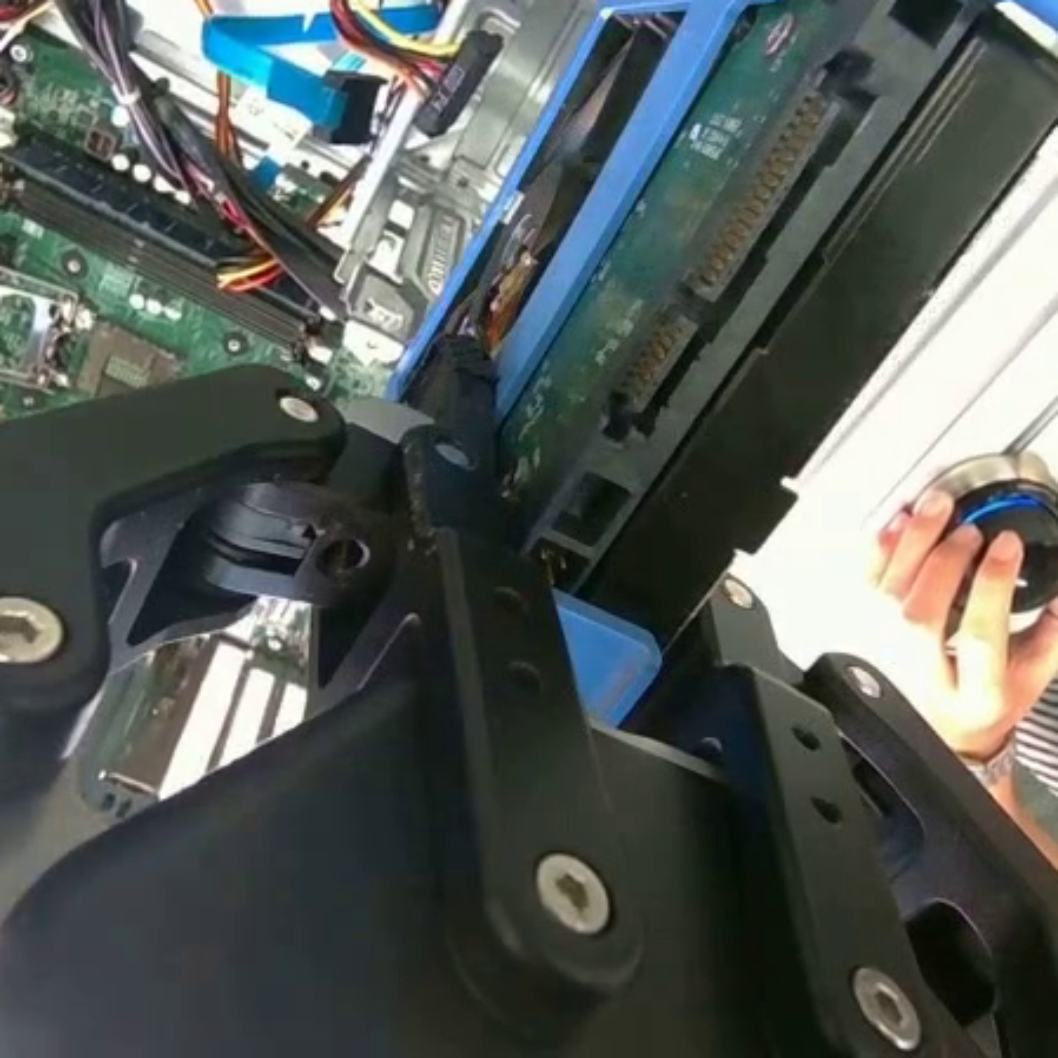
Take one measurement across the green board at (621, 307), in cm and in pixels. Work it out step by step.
True size ≈ 6.6 cm
Endpoints: (511, 493), (804, 1)
Apparent size = √((804 − 511)² + (493 − 1)²) = 573 px
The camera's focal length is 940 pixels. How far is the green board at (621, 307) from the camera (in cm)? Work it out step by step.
Distance = focal length × true size ÷ apparent size = 940 × 6.6 ÷ 573 = 10.8 cm
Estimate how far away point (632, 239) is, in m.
0.121
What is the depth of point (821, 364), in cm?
10.1
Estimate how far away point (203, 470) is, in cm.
9.2
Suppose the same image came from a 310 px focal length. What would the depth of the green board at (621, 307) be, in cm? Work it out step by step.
Distance = focal length × true size ÷ apparent size = 310 × 6.6 ÷ 573 = 3.6 cm
